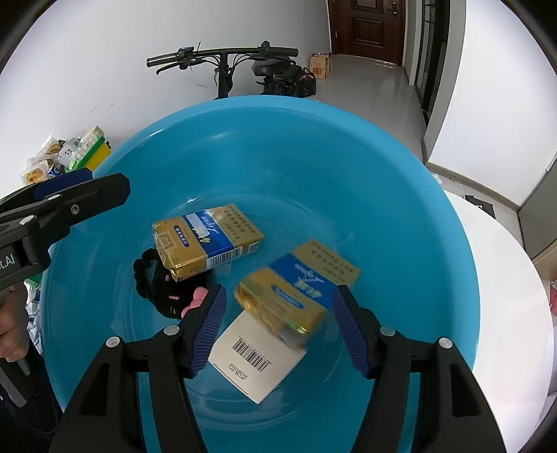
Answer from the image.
Compare the depth of the white box @ column 257, row 355 and the gold-and-blue pack @ column 205, row 240; which is closer to the camera? The white box is closer.
Quick one: depth of the blue basin @ column 400, row 194, in centimetres? The blue basin @ column 400, row 194 sits about 11.8 cm away.
Camera distance of the point at column 313, row 273, in centimetres? Somewhere near 14.5 cm.
Along the viewing direction, how far away is the point at column 134, row 314, in centimetres? Around 18.3 cm.
From this vantage point, how far off is the point at column 158, row 214, in centimetres? About 22.5 cm.
Less than 30 cm between the lens and the point at column 103, row 307? yes
How far away does the point at column 303, row 164 sit from the point where this was shot, in centimetres? Approximately 18.3 cm.
Could you work out the distance between the gold-and-blue pack @ column 205, row 240 and the blue basin @ column 400, row 194, in centimetres? It comes to 14.6 cm.
